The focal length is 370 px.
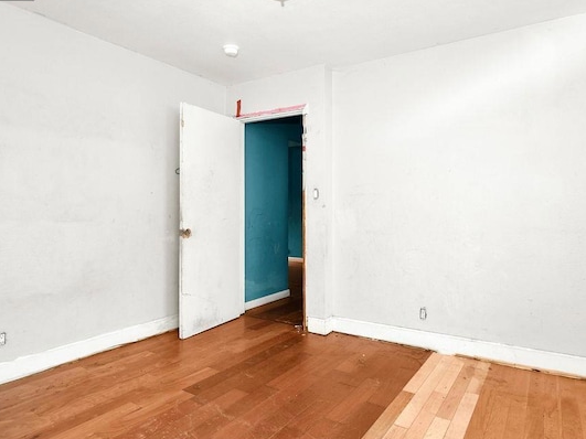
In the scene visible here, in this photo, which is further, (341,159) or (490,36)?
(341,159)

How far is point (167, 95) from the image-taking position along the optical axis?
3705 millimetres

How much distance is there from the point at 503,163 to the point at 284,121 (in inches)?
114

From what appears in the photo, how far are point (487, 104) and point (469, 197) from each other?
78cm

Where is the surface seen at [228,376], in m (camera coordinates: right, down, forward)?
(-0.47, 1.15, 2.71)

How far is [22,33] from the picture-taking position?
269cm

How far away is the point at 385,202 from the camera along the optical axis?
3489mm

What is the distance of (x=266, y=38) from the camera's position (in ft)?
10.1

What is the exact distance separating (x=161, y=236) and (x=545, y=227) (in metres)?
3.35

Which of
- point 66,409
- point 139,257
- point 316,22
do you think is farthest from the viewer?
point 139,257

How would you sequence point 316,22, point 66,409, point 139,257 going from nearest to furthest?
point 66,409, point 316,22, point 139,257

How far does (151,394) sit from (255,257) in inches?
92.7

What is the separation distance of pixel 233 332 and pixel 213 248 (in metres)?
0.87

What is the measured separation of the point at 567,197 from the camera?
2.73m

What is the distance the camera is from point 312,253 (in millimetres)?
3752

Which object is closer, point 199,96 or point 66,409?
point 66,409

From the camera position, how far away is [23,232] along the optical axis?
8.92ft

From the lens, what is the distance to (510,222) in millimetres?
2926

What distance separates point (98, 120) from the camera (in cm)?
315

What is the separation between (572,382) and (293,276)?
14.9ft

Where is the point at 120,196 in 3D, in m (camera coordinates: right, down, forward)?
(-1.54, -0.20, 3.32)

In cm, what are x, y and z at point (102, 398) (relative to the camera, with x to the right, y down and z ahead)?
(-123, 115, 240)

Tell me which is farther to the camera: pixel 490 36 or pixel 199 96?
pixel 199 96
